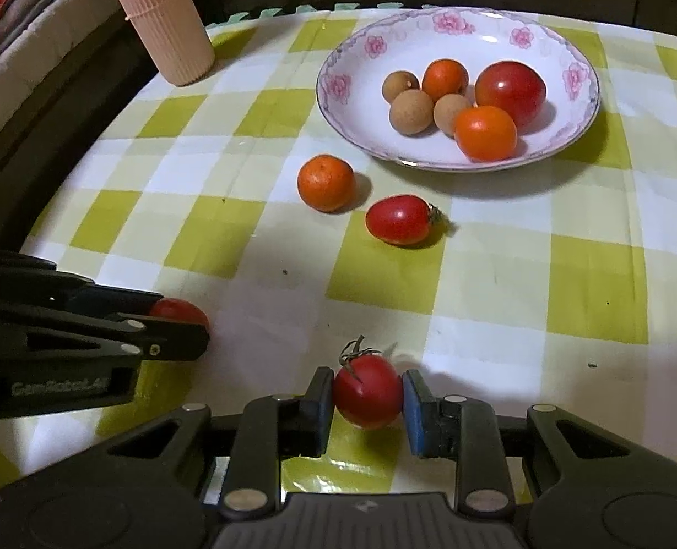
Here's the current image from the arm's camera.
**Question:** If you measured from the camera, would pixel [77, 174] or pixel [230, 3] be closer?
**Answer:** pixel [77, 174]

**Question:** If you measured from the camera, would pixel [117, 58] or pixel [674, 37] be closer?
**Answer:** pixel [674, 37]

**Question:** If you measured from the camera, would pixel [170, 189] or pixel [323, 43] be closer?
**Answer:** pixel [170, 189]

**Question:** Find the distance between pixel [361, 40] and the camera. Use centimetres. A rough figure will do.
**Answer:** 27 cm

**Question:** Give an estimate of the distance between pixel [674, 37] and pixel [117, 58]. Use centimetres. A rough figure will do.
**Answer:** 57 cm

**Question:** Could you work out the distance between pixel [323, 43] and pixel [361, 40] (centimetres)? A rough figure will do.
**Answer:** 8 cm

